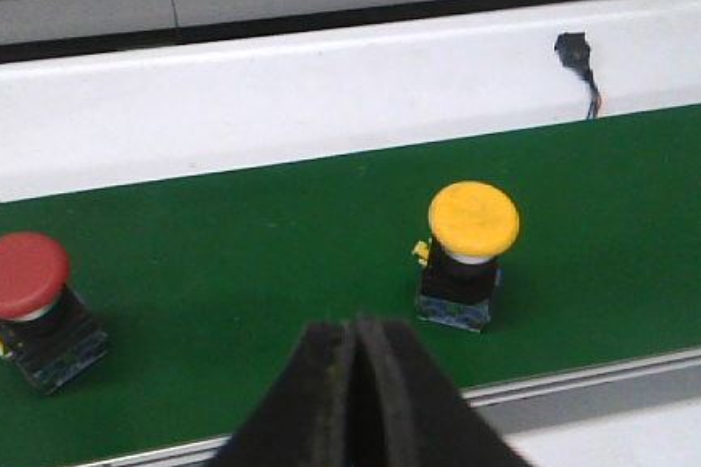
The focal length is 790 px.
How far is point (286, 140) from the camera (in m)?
0.535
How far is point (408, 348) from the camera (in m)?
0.104
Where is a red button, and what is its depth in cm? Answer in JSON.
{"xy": [15, 276], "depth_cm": 31.0}
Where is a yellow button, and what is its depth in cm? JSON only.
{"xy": [476, 223], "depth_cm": 33.0}
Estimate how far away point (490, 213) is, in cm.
33.2
